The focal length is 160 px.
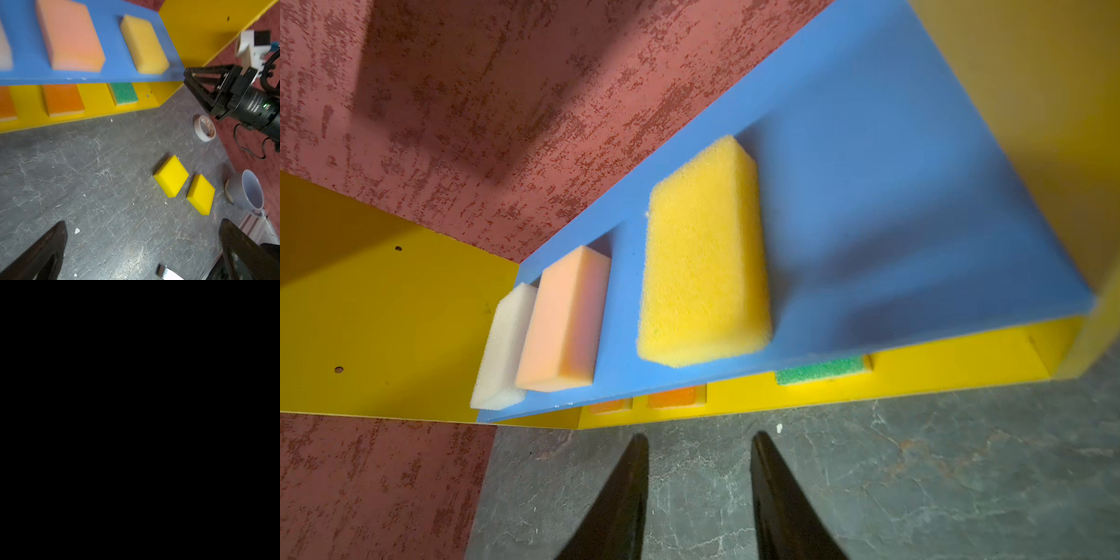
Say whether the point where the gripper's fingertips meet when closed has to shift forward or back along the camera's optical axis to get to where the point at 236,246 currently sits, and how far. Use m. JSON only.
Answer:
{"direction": "back", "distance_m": 0.017}

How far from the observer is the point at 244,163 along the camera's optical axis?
657 millimetres

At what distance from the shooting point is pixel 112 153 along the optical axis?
0.384m

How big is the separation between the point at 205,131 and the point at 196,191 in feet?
0.823

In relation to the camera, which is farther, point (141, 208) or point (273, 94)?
point (141, 208)

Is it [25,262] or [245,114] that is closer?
[25,262]

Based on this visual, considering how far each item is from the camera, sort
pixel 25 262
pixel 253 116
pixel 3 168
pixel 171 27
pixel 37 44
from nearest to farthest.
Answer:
pixel 25 262, pixel 37 44, pixel 253 116, pixel 3 168, pixel 171 27

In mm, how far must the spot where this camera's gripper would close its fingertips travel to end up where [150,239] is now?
311

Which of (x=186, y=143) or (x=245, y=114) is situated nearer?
(x=245, y=114)

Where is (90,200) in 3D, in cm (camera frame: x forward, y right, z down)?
(32.5, -10.0, 11.5)

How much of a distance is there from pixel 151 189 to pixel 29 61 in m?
0.340

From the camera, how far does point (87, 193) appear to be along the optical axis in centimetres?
32.7

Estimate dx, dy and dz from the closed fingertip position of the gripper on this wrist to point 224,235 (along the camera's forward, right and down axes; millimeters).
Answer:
(-5, 47, 1)

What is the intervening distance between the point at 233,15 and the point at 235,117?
198 millimetres

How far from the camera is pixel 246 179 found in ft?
1.745

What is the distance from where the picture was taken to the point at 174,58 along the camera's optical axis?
401 mm

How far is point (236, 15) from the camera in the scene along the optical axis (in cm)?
29.8

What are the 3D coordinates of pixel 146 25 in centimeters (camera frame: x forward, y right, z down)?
(33.4, 1.5, -22.9)

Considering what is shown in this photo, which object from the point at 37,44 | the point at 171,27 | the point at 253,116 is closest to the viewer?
the point at 37,44

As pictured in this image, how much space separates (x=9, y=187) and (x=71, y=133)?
138mm

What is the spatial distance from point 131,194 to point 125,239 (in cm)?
8.6

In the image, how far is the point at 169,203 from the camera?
1.371 ft

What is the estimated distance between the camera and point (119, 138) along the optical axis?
407 millimetres

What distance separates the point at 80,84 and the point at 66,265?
34.6cm

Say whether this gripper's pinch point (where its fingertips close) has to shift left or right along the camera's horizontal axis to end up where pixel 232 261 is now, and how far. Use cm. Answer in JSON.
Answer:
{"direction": "right", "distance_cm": 4.8}

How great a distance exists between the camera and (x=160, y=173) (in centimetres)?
40.1

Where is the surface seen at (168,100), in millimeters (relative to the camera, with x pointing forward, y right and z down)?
(563, 102, -132)
